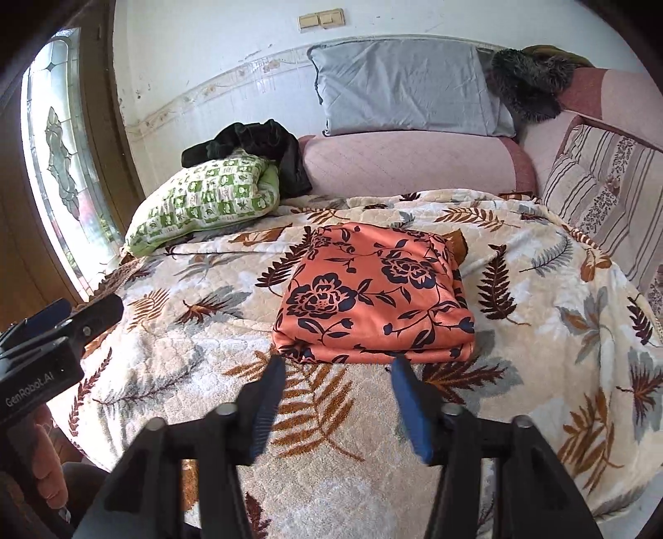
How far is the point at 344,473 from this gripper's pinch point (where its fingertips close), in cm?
14.1

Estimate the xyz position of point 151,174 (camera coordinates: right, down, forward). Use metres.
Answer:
(-1.016, -0.647, 1.017)

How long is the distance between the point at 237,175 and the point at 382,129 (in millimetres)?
466

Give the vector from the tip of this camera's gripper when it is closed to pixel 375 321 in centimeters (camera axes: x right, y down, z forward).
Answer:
(3.9, -0.6, 13.4)

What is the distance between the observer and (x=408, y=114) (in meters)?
0.635

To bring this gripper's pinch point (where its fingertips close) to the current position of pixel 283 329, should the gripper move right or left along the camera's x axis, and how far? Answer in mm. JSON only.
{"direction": "left", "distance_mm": 60}

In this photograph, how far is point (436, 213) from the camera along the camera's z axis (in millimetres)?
569

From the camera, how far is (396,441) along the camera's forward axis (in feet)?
0.677

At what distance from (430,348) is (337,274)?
5.64 inches

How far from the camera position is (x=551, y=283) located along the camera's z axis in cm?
32.8

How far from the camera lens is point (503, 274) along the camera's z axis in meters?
0.374

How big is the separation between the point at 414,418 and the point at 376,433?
164mm

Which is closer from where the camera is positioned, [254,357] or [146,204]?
[254,357]

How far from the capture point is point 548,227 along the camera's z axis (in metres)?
0.464

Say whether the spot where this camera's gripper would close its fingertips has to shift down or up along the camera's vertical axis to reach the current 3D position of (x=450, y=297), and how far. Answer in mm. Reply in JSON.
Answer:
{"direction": "up", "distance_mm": 31}

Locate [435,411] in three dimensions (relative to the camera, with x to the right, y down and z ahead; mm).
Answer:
(35, 42, 78)

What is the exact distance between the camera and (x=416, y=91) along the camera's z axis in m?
0.592

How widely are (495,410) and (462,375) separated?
2.34 inches

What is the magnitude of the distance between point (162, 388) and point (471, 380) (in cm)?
39.7

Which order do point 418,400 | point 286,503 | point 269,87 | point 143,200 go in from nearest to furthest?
point 418,400, point 286,503, point 269,87, point 143,200

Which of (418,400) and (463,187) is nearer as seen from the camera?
(418,400)

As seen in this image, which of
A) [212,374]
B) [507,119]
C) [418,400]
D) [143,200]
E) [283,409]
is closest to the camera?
[418,400]

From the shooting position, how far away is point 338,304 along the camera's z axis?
0.955 feet

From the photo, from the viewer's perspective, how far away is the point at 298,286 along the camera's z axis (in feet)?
1.054

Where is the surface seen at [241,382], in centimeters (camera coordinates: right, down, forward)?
(-11.7, 11.1, 28.4)

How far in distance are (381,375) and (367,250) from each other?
7.47 inches
